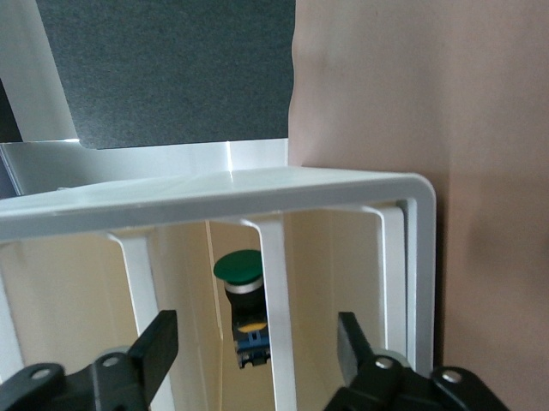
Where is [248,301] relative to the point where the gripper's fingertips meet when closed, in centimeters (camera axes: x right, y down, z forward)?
(-0.9, 0.0, 6.0)

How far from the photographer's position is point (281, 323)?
174 millimetres

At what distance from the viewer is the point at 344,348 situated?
0.447ft

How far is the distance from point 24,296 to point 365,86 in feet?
0.856

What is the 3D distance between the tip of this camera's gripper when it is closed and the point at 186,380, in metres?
0.080

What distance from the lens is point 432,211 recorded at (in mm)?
175

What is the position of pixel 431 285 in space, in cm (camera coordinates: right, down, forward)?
(8.5, 4.2, 18.1)

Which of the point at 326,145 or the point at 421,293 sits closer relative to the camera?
the point at 421,293

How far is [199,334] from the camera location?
0.305m

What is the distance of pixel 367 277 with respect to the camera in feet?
0.700

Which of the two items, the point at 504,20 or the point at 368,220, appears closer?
the point at 504,20

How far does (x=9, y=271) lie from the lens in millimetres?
159

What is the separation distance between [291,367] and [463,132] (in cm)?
14.8

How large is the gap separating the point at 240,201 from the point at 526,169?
118 mm

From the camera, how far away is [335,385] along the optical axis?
39.3 cm

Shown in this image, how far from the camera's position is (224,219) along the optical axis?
163 millimetres

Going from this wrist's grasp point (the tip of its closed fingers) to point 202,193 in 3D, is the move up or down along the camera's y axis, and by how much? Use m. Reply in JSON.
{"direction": "up", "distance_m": 0.070}

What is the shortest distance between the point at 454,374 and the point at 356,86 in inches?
9.35

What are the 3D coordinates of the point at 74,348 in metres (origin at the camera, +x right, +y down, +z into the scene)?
(-0.130, 0.089, 0.211)

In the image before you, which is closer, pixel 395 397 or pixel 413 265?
pixel 395 397

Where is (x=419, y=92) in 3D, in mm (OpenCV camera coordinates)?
(82, -67, 191)

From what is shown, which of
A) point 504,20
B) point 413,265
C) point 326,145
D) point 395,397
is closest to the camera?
point 395,397

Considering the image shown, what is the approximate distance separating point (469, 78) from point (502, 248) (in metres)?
0.078

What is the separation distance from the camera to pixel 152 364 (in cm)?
12.6

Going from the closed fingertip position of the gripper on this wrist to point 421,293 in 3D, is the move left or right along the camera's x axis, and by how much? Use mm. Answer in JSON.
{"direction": "right", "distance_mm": 89}

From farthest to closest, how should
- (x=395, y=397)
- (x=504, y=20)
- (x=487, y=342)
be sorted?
(x=487, y=342) → (x=504, y=20) → (x=395, y=397)

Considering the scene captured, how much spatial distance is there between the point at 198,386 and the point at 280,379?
0.375 feet
